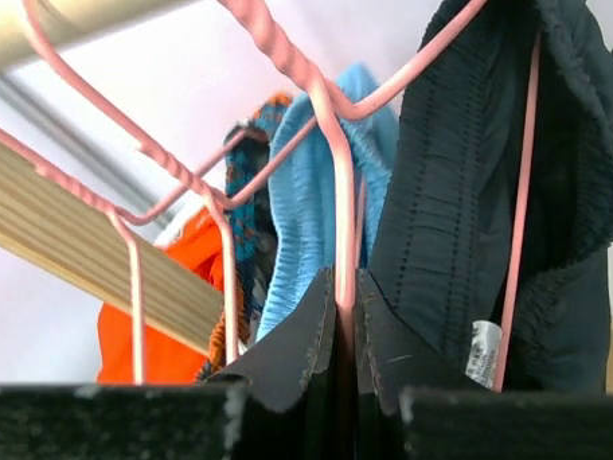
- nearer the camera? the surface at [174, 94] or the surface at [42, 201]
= surface at [42, 201]
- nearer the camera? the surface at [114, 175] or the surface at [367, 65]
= surface at [367, 65]
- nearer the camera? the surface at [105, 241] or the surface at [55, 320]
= surface at [105, 241]
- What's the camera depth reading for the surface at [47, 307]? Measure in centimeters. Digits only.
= 83.7
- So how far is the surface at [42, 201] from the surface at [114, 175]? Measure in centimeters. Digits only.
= 58.4
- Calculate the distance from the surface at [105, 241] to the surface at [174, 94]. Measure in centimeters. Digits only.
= 37.8
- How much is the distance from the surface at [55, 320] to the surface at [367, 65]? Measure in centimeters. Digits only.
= 63.5
